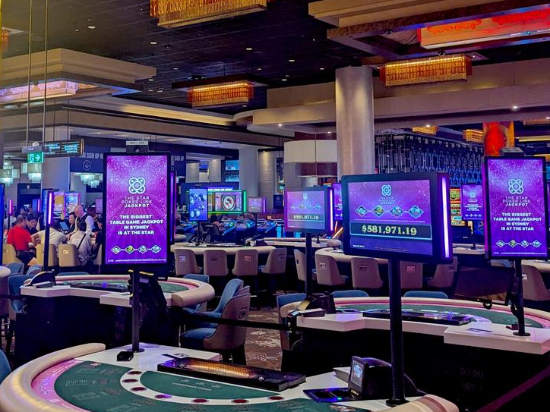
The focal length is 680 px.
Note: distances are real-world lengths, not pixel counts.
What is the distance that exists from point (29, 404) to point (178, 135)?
1763cm

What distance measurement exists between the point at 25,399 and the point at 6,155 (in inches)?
849

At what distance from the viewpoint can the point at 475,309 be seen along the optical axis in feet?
13.6

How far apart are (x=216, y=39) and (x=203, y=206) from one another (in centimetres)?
471

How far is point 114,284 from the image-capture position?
501cm

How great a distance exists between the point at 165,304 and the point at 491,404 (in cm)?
138

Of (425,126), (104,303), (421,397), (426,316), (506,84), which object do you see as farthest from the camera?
(425,126)

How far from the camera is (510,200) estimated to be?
3922 millimetres

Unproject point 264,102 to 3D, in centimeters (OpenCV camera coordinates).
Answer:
(-26, -248, 1638)

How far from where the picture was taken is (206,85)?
40.7 ft

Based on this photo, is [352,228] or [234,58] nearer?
[352,228]

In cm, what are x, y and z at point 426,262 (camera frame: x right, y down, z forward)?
(49, 18, 222)

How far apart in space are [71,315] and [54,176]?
64.9ft

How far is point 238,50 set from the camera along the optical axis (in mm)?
11120

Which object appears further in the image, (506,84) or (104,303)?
(506,84)

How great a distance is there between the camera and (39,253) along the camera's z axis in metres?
11.3

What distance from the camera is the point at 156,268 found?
3097 millimetres

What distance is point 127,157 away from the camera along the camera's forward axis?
308 centimetres

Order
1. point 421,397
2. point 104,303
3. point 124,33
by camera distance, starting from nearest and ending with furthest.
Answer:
1. point 421,397
2. point 104,303
3. point 124,33

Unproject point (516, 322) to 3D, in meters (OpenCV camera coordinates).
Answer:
(1.28, 0.62, 3.65)

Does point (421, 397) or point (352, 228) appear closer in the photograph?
point (421, 397)

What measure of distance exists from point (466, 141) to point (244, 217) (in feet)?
25.9

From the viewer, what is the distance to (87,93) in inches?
502
